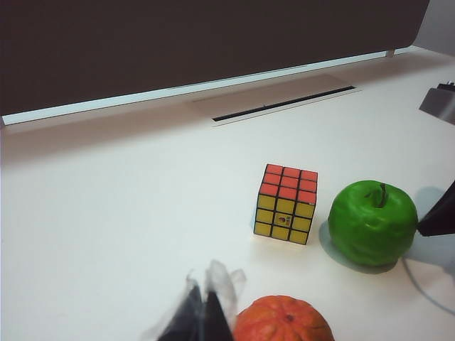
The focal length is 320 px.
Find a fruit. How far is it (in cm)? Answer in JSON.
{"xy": [274, 317], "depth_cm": 20.1}
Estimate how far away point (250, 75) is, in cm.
72.4
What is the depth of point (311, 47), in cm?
76.6
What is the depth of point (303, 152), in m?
0.493
